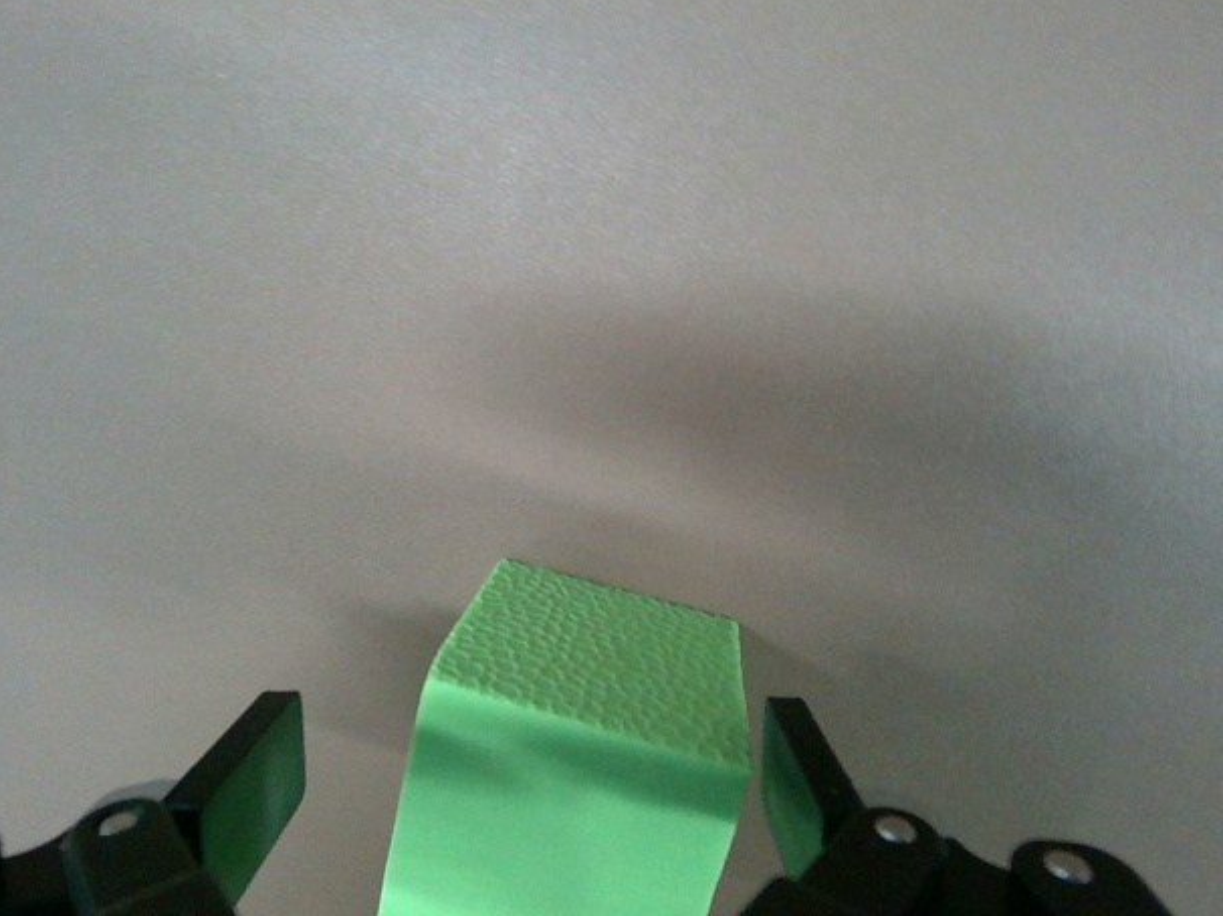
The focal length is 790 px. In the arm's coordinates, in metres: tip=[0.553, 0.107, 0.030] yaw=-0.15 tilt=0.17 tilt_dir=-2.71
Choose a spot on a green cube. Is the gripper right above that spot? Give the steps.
Green cube: at (572, 755)
Going straight down, the gripper lands at: (534, 736)
Error right in the picture ≈ 0.013 m
Error up in the picture ≈ 0.019 m (as if seen from straight overhead; perspective puts the point's pixel below the landing spot)
Picture right, in the arm's axes = (cos(yaw), sin(yaw)) = (cos(-0.15), sin(-0.15)) = (0.989, -0.149)
Picture up, in the arm's axes = (-sin(yaw), cos(yaw)) = (0.149, 0.989)
Move = error right × picture right + error up × picture up = 0.013 × (0.989, -0.149) + 0.019 × (0.149, 0.989) = (0.016, 0.017) m
New position = tip + move = (0.553, 0.107) + (0.016, 0.017) = (0.569, 0.124) m
Length of the move = √(0.016² + 0.017²) = 0.023 m
Lined up (within 0.02 m)? 0.023 ≥ 0.02, so no
